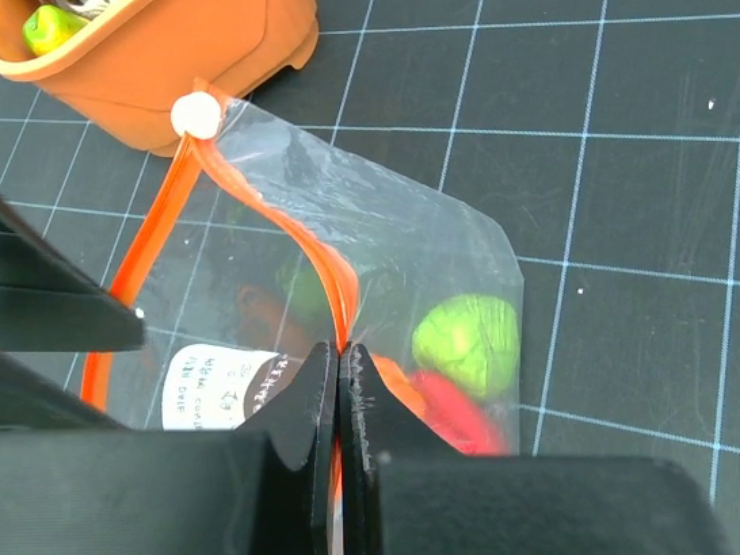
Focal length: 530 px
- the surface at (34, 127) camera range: 62.6 cm
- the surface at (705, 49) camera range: 41.8 cm
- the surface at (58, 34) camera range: 44.9 cm
